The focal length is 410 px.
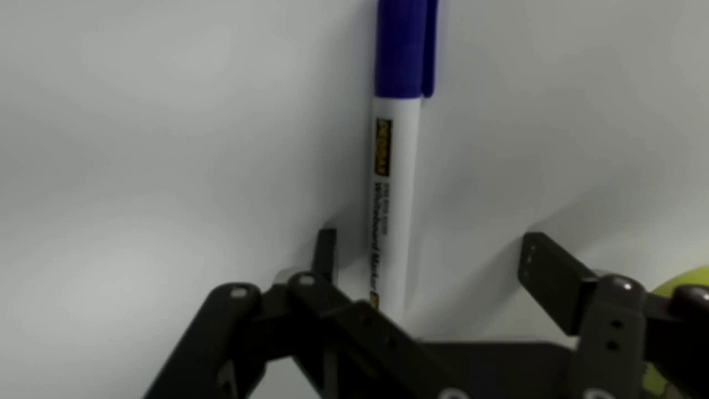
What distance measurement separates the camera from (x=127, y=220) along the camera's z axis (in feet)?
0.531

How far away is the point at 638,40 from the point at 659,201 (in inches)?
2.42

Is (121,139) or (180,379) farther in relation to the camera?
(121,139)

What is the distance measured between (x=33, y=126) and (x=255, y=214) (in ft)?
0.280

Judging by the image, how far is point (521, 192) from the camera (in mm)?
155

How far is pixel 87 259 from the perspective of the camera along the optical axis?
169mm

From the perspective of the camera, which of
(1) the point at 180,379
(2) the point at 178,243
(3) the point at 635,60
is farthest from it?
(2) the point at 178,243

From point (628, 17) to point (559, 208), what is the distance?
2.68 inches

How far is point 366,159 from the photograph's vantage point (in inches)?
5.94

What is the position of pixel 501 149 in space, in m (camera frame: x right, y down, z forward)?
(0.053, -0.019, 0.149)

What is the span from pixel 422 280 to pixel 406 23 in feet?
0.325

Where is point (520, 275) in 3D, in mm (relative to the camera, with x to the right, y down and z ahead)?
(66, 30, 164)

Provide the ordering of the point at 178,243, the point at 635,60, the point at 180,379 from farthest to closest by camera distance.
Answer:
the point at 178,243
the point at 635,60
the point at 180,379

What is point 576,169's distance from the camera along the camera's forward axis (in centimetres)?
15.1

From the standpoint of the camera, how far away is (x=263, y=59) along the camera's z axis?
0.455 ft

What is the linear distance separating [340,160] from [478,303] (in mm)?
86

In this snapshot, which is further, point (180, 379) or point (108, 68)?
point (108, 68)

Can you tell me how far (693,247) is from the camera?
0.531 ft

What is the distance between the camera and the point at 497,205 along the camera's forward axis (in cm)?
15.7

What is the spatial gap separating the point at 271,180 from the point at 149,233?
0.183 feet

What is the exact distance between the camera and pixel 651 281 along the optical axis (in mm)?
168

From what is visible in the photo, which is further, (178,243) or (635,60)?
(178,243)

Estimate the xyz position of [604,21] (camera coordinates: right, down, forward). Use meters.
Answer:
(0.081, -0.059, 0.133)
